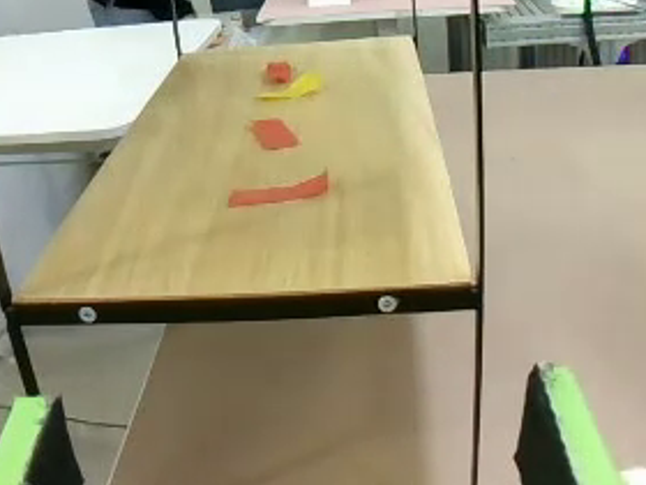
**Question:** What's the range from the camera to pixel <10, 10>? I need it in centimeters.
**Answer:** 215cm

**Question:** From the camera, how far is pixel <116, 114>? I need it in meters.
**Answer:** 1.08m

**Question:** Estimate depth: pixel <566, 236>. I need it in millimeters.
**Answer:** 681mm

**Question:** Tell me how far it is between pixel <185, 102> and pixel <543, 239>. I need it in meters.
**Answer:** 0.32m

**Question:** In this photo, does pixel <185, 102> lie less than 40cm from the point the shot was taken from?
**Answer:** No

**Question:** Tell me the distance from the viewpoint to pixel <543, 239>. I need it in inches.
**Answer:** 27in

